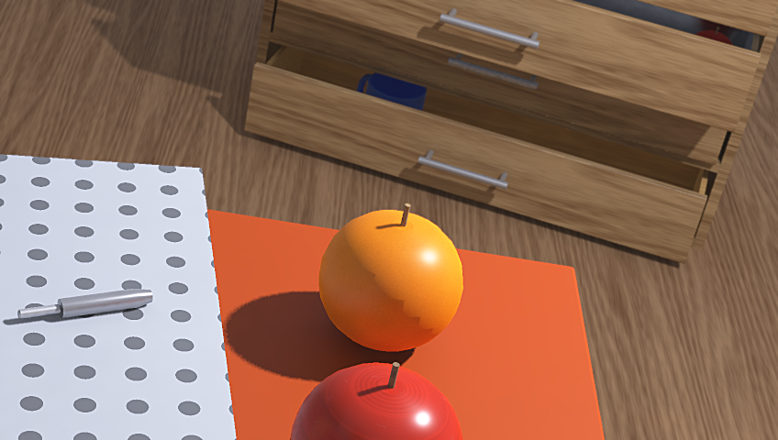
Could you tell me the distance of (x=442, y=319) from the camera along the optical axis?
64.4 centimetres

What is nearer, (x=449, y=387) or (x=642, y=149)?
(x=449, y=387)

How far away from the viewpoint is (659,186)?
208.8 cm

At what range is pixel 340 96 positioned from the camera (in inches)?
84.88

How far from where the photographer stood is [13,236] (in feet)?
2.24

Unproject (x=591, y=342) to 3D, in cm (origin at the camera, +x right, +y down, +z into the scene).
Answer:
(26.3, 15.9, 195.7)

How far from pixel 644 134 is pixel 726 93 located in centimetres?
23.7

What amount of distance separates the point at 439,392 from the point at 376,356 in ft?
0.34

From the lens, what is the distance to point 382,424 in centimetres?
53.3

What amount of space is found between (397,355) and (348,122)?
1524 millimetres

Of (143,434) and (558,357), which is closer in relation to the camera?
(143,434)

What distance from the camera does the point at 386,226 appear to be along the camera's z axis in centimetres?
64.1

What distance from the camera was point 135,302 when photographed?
0.65 metres

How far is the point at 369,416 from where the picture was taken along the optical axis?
0.54 m

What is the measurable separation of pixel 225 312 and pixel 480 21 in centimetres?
133.5

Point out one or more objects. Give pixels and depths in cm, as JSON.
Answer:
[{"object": "plug", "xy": [92, 303], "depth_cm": 64.0}]

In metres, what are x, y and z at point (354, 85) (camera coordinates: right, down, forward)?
(-0.055, -0.214, 2.403)

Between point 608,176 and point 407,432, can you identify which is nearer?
point 407,432
